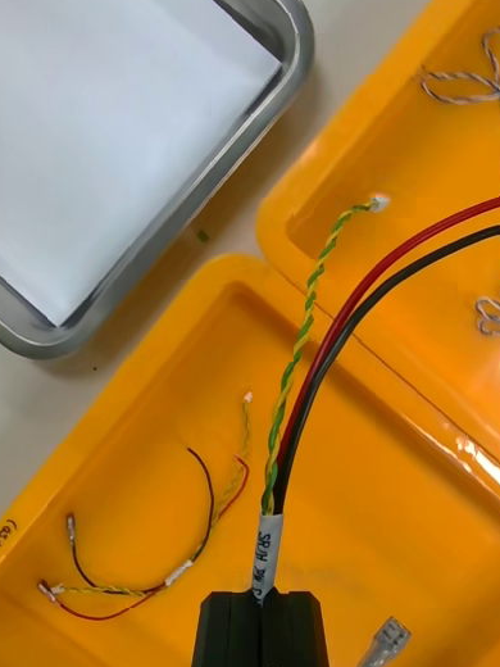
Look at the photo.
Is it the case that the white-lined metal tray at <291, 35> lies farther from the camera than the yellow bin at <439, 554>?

No.

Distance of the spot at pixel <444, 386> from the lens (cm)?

26.5

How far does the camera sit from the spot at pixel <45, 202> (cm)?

32.1

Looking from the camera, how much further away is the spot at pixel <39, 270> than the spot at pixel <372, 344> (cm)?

6.1

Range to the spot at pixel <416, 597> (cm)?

34.2

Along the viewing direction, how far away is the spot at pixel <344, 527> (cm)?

33.8

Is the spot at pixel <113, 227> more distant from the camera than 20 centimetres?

Yes.

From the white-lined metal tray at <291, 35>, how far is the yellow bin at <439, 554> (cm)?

34.1

